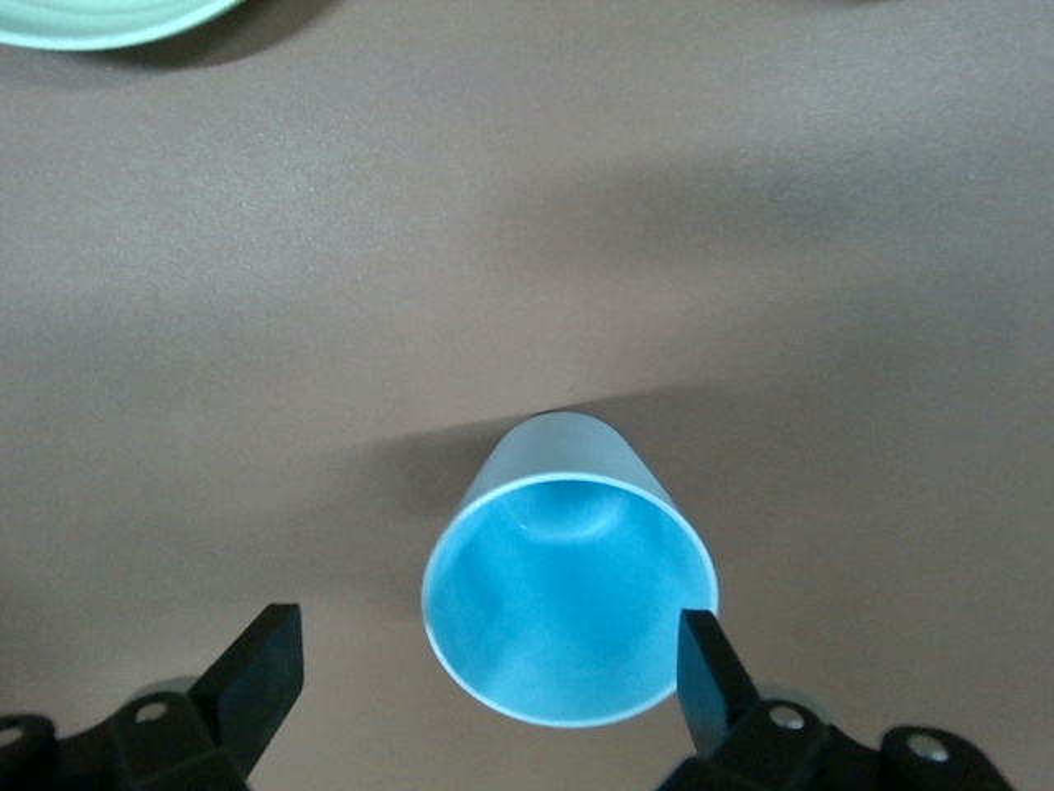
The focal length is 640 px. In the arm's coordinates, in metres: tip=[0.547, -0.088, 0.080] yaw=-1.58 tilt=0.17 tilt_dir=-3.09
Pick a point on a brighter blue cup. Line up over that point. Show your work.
Brighter blue cup: at (565, 569)
Going straight down, the gripper lands at: (502, 510)
Error right in the image ≈ 0.023 m
Error up in the image ≈ -0.020 m
Image right, in the arm's axes = (cos(yaw), sin(yaw)) = (cos(-1.58), sin(-1.58)) = (-0.009, -1.000)
Image up, in the arm's axes = (-sin(yaw), cos(yaw)) = (1.000, -0.009)
Move = error right · image right + error up · image up = 0.023 · (-0.009, -1.000) + (-0.020) · (1.000, -0.009) = (-0.020, -0.023) m
Goal = tip + move = (0.547, -0.088) + (-0.020, -0.023) = (0.527, -0.111) m
Distance to move = √((-0.020)² + (-0.023)²) = 0.030 m
Lined up before the move (within 0.02 m)? 0.030 ≥ 0.02, so no
